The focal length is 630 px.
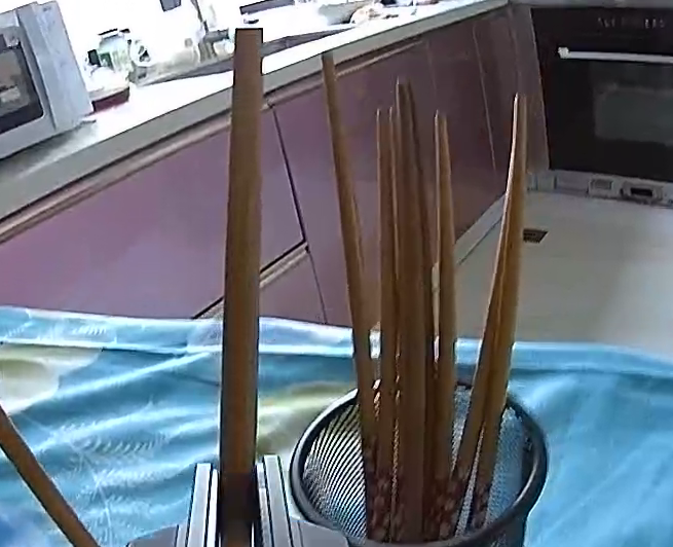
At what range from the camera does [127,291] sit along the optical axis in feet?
3.268

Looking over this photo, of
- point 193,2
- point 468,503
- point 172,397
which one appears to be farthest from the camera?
point 193,2

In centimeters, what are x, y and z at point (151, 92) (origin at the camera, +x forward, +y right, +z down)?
(133.4, -40.1, -41.3)

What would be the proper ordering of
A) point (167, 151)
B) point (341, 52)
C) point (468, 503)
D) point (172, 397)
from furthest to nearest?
point (341, 52) > point (167, 151) > point (172, 397) > point (468, 503)

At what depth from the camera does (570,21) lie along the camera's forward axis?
2.065 meters

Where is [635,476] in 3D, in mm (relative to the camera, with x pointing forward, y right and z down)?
(293, 161, 100)

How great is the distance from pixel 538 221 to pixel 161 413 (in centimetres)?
204.9

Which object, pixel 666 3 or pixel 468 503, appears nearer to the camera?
pixel 468 503

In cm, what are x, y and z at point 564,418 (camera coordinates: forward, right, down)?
(33.8, 13.2, 7.9)

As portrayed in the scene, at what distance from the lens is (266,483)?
110 mm

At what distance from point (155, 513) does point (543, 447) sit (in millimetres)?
229

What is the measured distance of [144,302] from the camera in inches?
40.39

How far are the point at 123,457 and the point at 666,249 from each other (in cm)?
199.1

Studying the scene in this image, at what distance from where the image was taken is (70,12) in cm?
154.8

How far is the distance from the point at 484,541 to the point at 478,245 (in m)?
2.017

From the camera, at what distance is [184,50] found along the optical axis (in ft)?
5.342

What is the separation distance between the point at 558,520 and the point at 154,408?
10.81 inches

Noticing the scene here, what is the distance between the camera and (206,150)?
1.102m

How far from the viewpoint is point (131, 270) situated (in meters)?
0.996

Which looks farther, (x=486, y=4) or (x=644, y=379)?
(x=486, y=4)

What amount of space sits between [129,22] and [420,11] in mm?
875

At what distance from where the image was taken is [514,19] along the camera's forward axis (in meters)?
2.181

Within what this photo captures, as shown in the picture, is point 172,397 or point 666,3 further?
point 666,3
